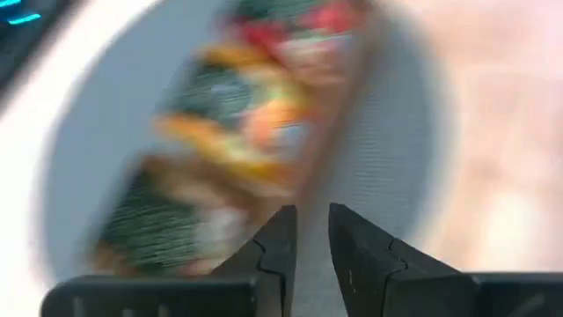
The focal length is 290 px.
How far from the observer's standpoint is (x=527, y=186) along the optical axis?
171 millimetres

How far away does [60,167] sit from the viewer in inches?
11.08

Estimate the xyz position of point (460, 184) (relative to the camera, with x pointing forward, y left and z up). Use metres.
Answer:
(0.181, -0.113, -0.015)

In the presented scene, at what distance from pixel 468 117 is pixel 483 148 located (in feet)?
0.08

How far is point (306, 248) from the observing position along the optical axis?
19.1 centimetres

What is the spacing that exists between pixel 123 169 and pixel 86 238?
0.07 metres

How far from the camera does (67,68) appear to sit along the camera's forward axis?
1.108 ft

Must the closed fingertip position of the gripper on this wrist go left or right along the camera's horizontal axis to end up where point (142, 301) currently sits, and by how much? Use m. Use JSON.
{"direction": "left", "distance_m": 0.028}

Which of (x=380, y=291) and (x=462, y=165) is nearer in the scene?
(x=380, y=291)

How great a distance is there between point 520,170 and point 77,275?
0.33 meters

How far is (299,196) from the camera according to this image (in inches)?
8.01

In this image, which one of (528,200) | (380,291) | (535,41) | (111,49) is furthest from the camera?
(111,49)

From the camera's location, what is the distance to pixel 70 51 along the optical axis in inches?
13.69

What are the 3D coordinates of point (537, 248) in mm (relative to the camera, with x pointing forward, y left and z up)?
(160, -143, -49)

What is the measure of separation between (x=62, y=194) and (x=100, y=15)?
9.32 inches

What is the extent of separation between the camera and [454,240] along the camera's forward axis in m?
0.17

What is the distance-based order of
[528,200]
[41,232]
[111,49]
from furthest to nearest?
[111,49], [41,232], [528,200]

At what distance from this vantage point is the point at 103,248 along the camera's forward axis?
0.23 metres

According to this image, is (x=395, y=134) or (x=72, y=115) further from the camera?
(x=72, y=115)

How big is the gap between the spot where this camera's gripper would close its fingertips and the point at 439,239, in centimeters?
11.1

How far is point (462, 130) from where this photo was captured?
193mm

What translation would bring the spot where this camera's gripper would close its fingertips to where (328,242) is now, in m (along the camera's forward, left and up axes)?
(0.080, -0.020, -0.035)

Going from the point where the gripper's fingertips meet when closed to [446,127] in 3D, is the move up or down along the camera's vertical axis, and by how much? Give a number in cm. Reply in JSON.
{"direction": "up", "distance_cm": 4.3}

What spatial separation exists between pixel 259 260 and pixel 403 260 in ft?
0.11

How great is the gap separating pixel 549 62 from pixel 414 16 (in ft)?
0.33

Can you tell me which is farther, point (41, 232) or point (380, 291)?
point (41, 232)

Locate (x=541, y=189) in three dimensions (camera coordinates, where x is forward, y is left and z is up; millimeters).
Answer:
(169, -154, -17)
